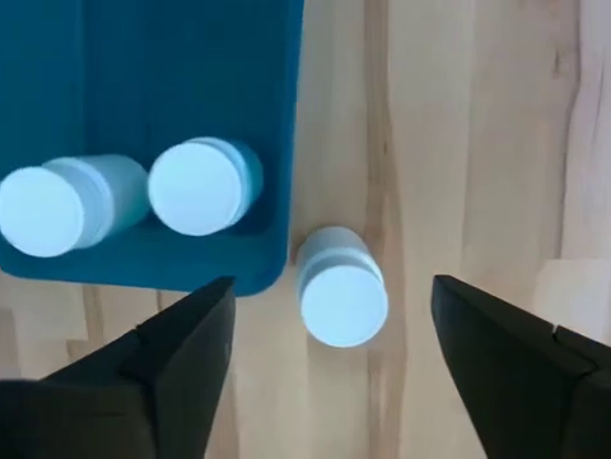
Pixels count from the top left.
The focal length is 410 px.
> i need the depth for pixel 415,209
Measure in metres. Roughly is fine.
~0.23 m
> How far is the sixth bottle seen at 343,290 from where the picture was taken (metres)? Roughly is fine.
~0.17 m
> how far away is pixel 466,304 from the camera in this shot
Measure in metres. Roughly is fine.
~0.09 m
